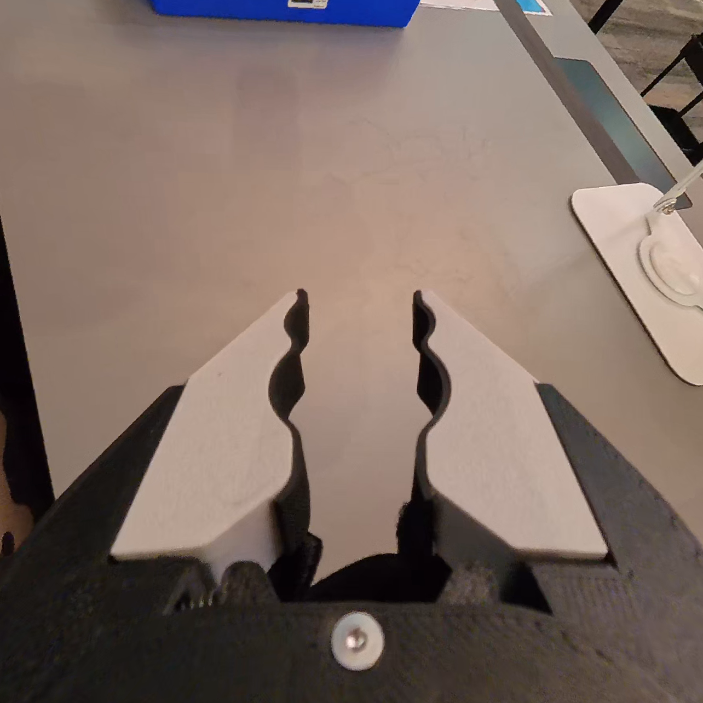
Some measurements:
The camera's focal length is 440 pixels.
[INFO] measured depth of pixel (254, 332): 11 centimetres
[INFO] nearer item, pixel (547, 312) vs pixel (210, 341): Pixel (210, 341)
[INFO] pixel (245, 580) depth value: 6 centimetres
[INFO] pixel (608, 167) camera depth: 50 centimetres
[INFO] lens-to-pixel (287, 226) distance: 32 centimetres
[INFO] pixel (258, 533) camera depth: 7 centimetres
